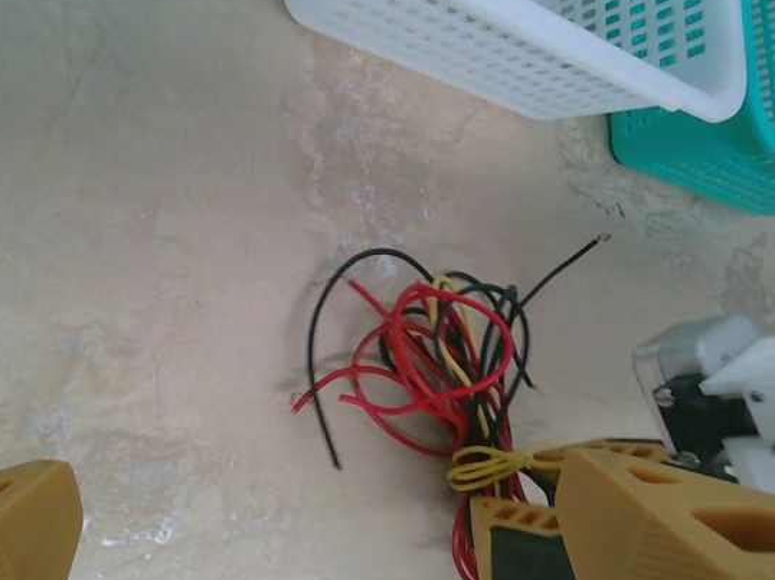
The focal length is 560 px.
To back away from the teal basket near <722, 161>, should the gripper move toward the left or right side of the image?
left
A person stands in front of the camera, facing it. Which of their hands, right or left, is nearer to the white basket near <552, 25>?
left
